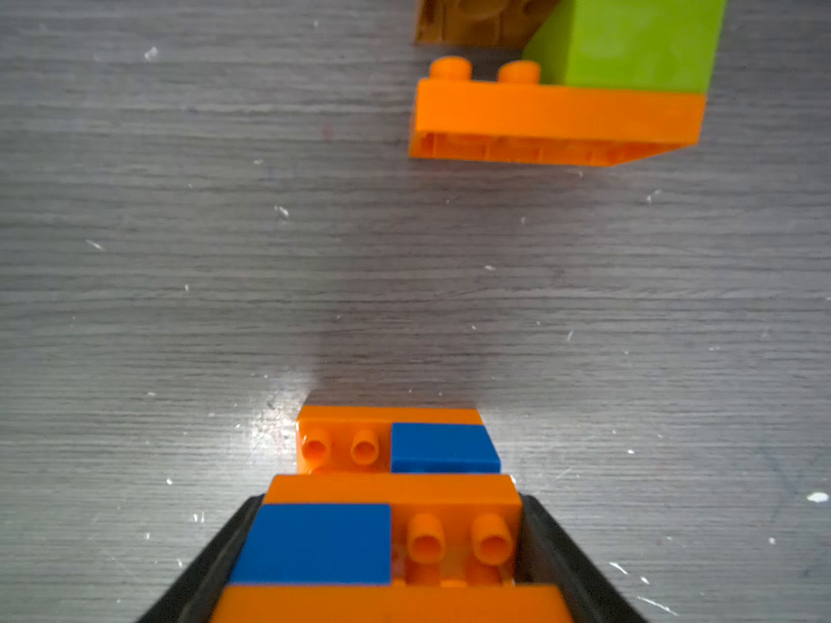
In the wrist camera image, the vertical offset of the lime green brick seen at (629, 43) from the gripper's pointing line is 0.102 m up.
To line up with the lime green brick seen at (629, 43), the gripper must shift right.
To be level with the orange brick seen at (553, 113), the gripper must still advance 0.024 m.
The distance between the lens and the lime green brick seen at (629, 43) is 0.073 m.
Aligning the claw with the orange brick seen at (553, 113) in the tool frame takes 0.033 m right and 0.090 m up.
